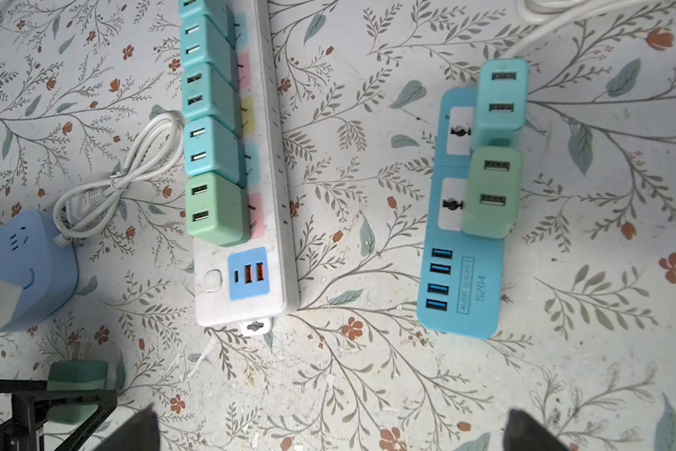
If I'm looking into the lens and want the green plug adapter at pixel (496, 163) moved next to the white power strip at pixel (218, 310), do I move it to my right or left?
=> right
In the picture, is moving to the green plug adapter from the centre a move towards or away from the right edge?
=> towards
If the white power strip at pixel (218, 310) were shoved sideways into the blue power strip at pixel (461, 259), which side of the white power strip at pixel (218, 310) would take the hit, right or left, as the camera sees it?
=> right
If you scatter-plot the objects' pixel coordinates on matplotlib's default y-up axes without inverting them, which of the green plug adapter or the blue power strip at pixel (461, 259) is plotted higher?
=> the blue power strip
